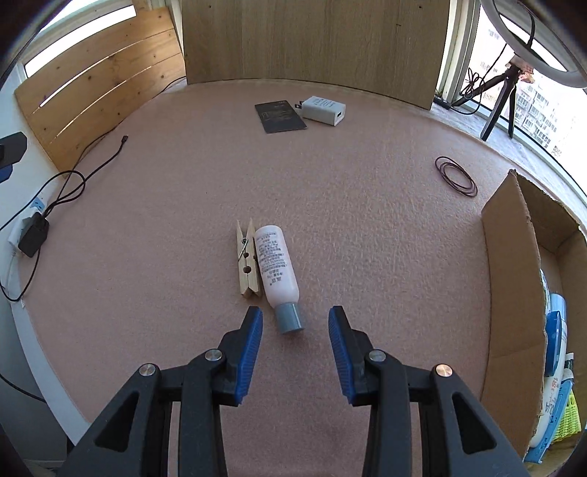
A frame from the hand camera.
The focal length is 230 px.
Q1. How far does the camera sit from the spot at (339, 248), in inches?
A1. 6 in

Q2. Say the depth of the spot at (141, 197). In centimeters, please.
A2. 20 cm

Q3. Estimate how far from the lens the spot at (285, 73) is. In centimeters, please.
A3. 34 cm

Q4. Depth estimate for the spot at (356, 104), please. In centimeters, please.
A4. 28 cm

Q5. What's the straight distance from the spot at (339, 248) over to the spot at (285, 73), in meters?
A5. 0.40 m

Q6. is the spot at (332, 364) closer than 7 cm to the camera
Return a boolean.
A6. false

